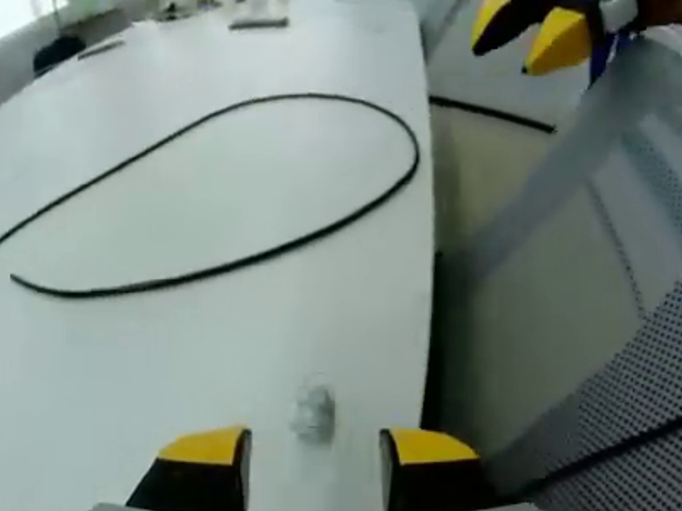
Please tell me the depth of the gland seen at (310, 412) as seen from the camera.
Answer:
19.1 cm.
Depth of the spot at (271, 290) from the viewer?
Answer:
26.7 cm.
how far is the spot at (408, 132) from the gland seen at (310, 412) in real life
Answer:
36.5 cm.
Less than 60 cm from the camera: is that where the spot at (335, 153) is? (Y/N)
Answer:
Y.
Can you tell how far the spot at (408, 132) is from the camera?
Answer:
43.7 cm.
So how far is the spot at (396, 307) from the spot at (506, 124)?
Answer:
243.0 cm.
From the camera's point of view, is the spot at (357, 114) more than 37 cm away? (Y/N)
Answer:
Y.
